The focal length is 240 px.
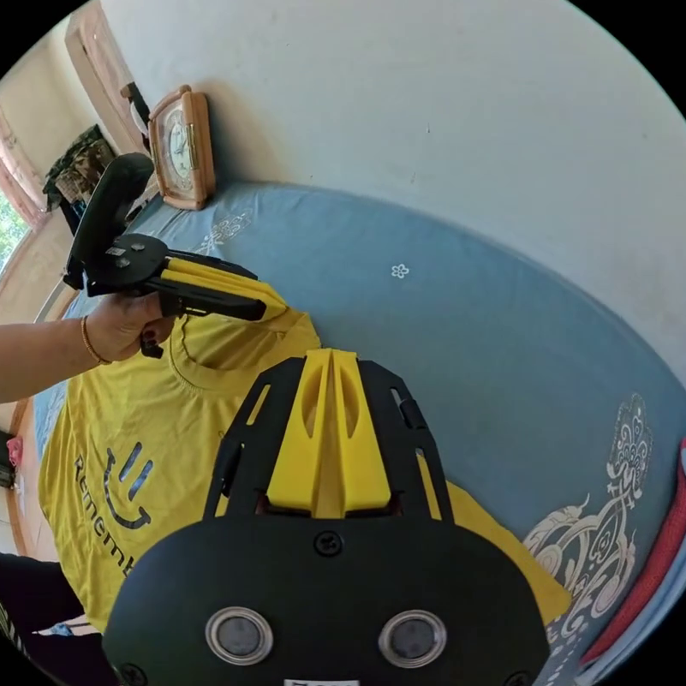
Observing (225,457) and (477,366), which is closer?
(225,457)

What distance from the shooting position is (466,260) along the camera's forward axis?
273 mm

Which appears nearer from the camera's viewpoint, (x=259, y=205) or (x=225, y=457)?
(x=225, y=457)

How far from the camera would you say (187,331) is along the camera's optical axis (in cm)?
29.6

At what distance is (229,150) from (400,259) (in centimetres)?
56.4

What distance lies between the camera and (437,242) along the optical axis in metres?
0.295

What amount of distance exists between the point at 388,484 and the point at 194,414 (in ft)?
0.830

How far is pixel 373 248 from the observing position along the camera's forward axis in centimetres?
30.7

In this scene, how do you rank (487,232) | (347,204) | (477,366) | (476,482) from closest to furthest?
1. (476,482)
2. (477,366)
3. (487,232)
4. (347,204)

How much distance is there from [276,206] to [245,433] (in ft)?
1.522

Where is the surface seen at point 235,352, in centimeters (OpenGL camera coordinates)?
(-12.5, -1.0, -26.0)

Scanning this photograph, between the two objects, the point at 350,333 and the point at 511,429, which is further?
the point at 350,333

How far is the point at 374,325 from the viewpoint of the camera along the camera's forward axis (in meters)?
0.252

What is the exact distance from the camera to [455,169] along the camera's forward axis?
0.857ft

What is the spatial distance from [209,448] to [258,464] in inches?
7.94

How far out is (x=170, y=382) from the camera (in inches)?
10.18

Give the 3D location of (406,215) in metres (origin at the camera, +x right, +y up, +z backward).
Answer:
(0.098, 0.194, -0.333)

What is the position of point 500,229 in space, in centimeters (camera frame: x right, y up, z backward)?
(22.6, 16.3, -28.2)

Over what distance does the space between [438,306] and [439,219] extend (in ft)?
0.540

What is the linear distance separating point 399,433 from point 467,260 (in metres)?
0.276

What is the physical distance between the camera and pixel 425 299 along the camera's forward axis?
256mm

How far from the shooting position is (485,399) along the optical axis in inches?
7.75

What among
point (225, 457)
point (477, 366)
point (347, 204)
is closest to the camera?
point (225, 457)
